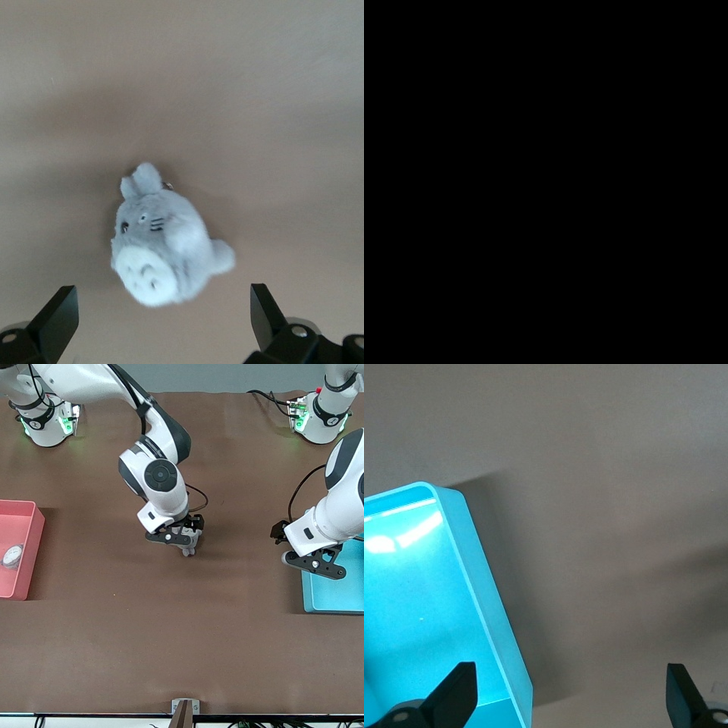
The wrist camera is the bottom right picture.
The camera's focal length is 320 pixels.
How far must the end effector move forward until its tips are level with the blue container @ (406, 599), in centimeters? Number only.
26.0
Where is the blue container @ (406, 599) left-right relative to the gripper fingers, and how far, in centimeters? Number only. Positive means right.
-23.5
